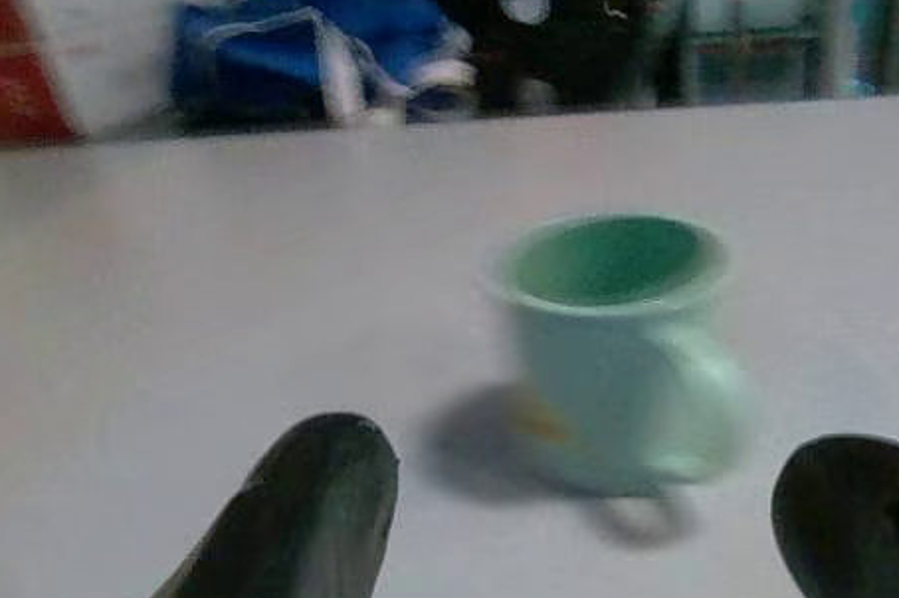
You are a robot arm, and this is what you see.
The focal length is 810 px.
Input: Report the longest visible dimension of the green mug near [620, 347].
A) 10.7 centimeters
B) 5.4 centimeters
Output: A
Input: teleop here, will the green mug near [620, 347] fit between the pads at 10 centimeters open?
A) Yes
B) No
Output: A
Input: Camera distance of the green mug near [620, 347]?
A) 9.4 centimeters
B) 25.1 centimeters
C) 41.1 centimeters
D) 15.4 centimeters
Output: B
